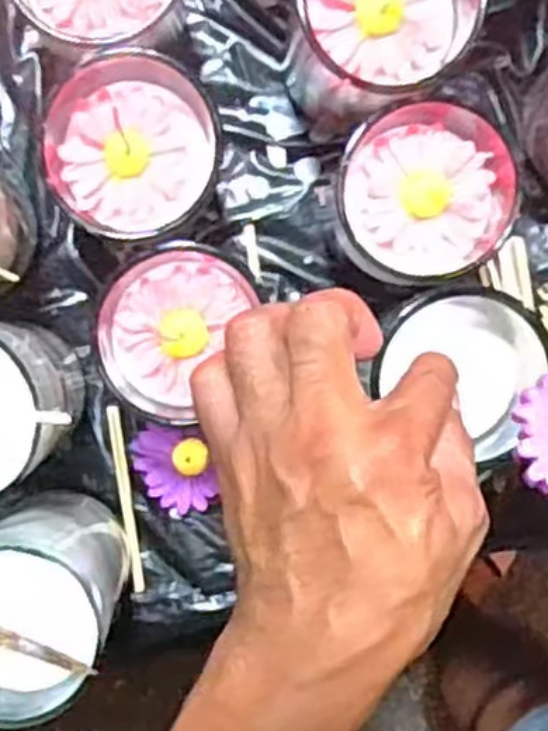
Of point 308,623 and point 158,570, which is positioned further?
point 158,570

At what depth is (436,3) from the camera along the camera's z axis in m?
0.397

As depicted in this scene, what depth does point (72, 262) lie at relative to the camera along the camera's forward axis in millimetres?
454

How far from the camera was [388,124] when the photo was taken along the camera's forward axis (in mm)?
403

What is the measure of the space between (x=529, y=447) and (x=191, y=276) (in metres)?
0.148

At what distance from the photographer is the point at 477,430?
0.400 meters

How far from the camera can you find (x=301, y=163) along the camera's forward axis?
0.465m

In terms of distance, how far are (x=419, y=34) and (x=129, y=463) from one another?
0.228 metres

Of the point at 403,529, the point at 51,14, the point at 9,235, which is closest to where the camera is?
the point at 403,529

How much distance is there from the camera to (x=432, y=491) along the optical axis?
31.8cm

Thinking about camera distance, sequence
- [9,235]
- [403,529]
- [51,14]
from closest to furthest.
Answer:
[403,529] → [51,14] → [9,235]

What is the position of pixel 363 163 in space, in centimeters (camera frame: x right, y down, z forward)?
(3.6, -8.2, 40.0)

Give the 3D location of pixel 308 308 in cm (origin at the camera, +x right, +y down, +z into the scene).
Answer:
(1.2, -1.9, 33.2)

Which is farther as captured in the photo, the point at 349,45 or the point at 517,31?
the point at 517,31

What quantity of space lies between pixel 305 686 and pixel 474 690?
0.607 metres

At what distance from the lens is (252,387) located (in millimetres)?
334

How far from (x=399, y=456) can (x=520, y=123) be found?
0.739ft

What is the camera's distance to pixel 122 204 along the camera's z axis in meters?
0.389

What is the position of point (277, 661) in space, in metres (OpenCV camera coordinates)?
(0.001, 0.100, 0.319)

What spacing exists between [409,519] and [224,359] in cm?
8.7

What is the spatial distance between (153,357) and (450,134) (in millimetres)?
151

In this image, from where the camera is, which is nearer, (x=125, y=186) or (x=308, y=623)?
(x=308, y=623)

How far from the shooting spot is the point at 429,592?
316 mm
